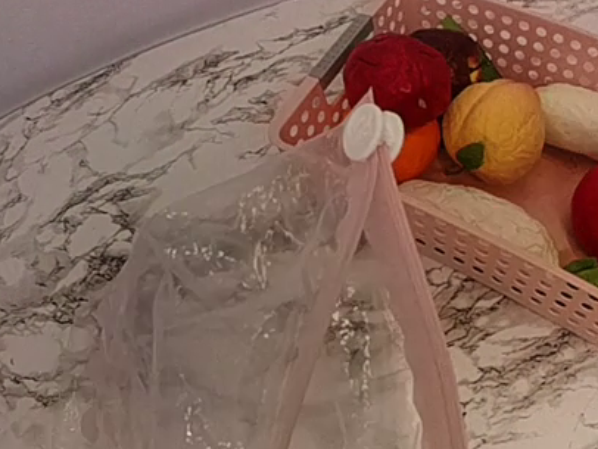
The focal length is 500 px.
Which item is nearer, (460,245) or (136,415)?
(460,245)

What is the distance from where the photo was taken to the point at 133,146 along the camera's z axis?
0.48m

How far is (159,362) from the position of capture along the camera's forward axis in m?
0.38

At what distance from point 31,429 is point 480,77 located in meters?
0.48

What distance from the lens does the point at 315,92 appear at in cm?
35.6

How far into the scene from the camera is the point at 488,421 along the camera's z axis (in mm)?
291

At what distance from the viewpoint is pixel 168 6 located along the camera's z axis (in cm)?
54.6

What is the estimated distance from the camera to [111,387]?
1.192 ft

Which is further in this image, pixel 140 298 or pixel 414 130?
pixel 140 298

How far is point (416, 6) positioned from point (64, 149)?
394 millimetres

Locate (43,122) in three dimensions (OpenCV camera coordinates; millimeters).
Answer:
(-310, -131, 549)

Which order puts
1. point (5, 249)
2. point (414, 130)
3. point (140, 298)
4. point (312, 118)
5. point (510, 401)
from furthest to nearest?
point (5, 249) → point (140, 298) → point (312, 118) → point (414, 130) → point (510, 401)

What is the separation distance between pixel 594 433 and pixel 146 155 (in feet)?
1.48

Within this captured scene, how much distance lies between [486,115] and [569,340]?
0.16m

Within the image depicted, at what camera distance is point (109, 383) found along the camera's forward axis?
36.5cm

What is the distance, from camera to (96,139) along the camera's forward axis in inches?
19.85

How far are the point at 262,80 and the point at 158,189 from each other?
0.15 m

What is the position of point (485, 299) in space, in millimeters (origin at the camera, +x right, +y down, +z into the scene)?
(132, 51, 332)

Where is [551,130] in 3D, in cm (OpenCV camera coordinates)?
(19.4, -7.6, 34.7)

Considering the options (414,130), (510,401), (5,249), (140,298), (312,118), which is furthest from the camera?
(5,249)

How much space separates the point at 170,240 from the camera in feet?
1.39

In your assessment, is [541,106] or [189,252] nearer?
[541,106]

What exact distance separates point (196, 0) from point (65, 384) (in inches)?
17.60
